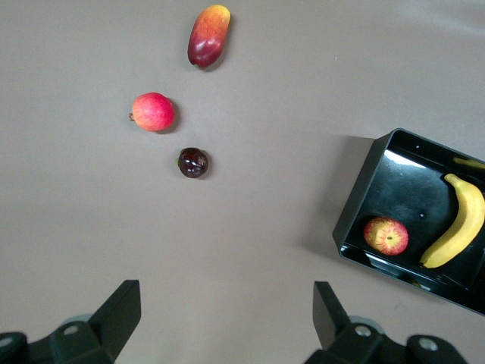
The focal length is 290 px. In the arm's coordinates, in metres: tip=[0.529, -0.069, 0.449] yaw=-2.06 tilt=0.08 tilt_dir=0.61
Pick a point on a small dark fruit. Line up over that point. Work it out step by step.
Small dark fruit: pixel (192, 162)
Spot straight below the gripper: (255, 203)
Offset right in the image ≈ -0.118 m
Offset up in the image ≈ 0.087 m
Image right, in the arm's axes = (cos(yaw), sin(yaw)) = (cos(-2.06), sin(-2.06)) = (-0.470, -0.883)
Image up, in the arm's axes = (-sin(yaw), cos(yaw)) = (0.883, -0.470)
Move = offset right * image right + offset up * image up = -0.118 * (-0.470, -0.883) + 0.087 * (0.883, -0.470) = (0.132, 0.063) m
Goal = tip + move = (0.529, -0.069) + (0.132, 0.063) = (0.661, -0.006) m
Length of the move = sqrt(0.132^2 + 0.063^2) = 0.146 m
Already lined up (within 0.02 m)? 0.146 >= 0.02, so no
